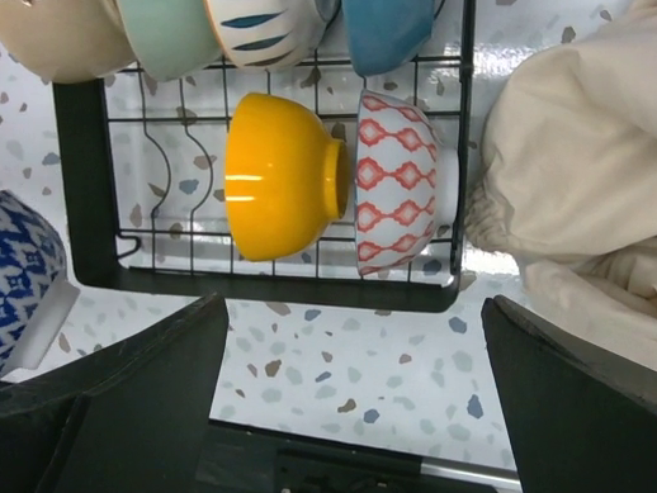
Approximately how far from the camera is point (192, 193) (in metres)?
0.425

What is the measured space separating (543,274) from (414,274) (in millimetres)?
119

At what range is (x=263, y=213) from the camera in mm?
291

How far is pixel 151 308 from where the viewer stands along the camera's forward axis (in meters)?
0.464

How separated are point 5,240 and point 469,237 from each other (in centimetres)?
27.5

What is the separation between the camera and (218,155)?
0.411 m

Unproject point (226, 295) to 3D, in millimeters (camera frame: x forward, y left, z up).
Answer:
(362, 73, -35)

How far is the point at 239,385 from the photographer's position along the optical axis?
460mm

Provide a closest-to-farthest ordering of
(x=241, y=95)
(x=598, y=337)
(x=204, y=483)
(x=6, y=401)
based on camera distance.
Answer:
1. (x=6, y=401)
2. (x=598, y=337)
3. (x=241, y=95)
4. (x=204, y=483)

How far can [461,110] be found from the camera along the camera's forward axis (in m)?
0.331

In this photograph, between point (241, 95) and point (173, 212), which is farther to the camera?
point (173, 212)

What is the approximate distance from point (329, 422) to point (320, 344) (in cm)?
7.6

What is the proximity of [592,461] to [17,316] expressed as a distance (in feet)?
0.863

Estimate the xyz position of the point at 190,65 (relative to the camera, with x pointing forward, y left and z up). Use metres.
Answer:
(0.315, 0.086, 0.113)

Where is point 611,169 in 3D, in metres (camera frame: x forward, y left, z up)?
(0.281, -0.166, 0.045)

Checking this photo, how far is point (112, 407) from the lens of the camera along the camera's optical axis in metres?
0.083

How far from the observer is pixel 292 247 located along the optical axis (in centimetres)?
31.5

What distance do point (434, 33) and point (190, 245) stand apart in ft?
0.852

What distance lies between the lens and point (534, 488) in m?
0.104

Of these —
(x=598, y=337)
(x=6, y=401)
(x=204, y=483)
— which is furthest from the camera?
(x=204, y=483)

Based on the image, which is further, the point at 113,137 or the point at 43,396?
the point at 113,137

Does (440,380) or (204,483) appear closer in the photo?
(440,380)

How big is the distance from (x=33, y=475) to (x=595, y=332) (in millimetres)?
284
